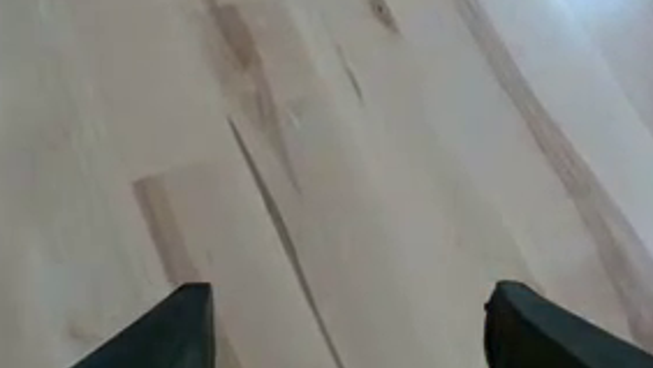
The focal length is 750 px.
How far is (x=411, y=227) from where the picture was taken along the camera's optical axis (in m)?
0.290

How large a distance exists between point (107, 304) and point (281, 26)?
136mm

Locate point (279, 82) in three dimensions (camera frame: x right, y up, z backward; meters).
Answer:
(-0.019, 0.041, -0.303)

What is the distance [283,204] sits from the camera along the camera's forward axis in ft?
0.924

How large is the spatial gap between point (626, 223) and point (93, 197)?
21.2 centimetres

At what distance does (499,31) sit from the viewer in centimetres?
34.2

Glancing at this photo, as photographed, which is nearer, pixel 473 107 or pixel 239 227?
pixel 239 227

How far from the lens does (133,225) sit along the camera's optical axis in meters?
0.264

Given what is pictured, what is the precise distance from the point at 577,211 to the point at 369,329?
0.344 feet

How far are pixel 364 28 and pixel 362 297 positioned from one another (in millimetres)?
119

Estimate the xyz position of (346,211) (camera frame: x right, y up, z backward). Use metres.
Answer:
(0.007, -0.011, -0.286)

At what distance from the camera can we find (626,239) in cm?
31.1

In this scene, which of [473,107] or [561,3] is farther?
[561,3]

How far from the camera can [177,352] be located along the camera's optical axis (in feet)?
0.260

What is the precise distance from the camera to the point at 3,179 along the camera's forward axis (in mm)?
260

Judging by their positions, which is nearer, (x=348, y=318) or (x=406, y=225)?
(x=348, y=318)

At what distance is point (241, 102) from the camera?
0.295m

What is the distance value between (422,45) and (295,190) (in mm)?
93

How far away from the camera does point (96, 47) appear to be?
290 millimetres

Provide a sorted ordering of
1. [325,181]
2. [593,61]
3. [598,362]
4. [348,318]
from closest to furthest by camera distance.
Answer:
[598,362] < [348,318] < [325,181] < [593,61]

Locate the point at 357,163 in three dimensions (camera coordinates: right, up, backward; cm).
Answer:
(1.2, 0.8, -29.6)

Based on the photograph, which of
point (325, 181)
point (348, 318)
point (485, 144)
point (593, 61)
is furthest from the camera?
point (593, 61)

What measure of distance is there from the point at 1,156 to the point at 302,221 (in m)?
0.111
